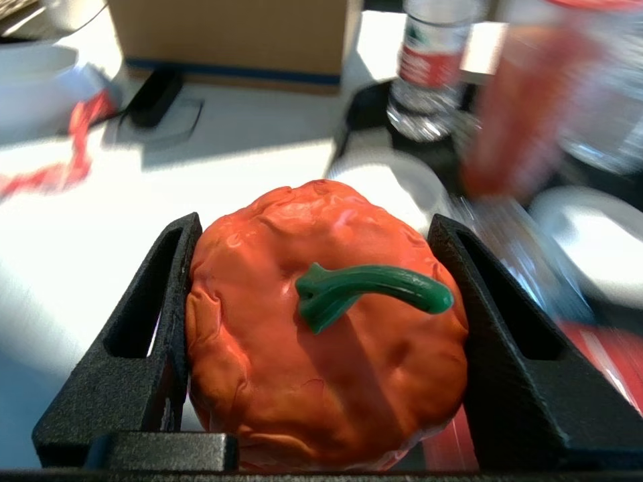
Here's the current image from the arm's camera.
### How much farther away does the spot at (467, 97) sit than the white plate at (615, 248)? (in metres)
0.142 m

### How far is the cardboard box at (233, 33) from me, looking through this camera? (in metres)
0.486 m

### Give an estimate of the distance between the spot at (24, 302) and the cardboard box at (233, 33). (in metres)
0.355 m

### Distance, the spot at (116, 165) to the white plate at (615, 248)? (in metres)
0.463 m

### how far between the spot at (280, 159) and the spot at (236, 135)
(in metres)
0.065 m

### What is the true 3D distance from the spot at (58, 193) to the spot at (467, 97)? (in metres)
0.456 m

